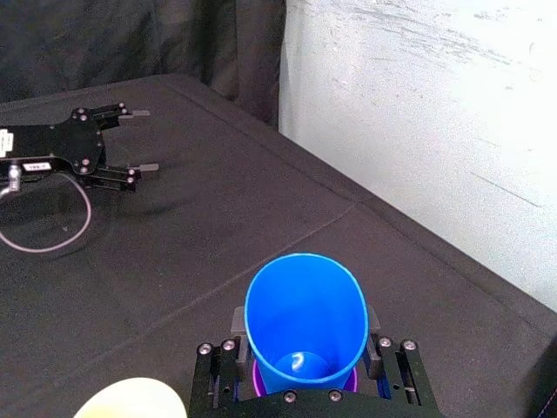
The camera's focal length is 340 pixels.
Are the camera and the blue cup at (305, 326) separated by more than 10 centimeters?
Yes.
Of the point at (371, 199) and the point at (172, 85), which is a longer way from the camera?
In this photo, of the point at (371, 199) and the point at (172, 85), the more distant one is the point at (172, 85).
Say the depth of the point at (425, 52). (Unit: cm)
The picture puts the point at (425, 52) at a depth of 61.5 centimeters.
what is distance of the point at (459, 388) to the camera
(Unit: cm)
The z-distance from the camera to the point at (459, 388) is 28.6 centimeters.
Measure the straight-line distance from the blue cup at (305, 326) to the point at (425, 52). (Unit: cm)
The Euclidean distance from the blue cup at (305, 326) to the point at (425, 52) measures 60.5 centimeters.
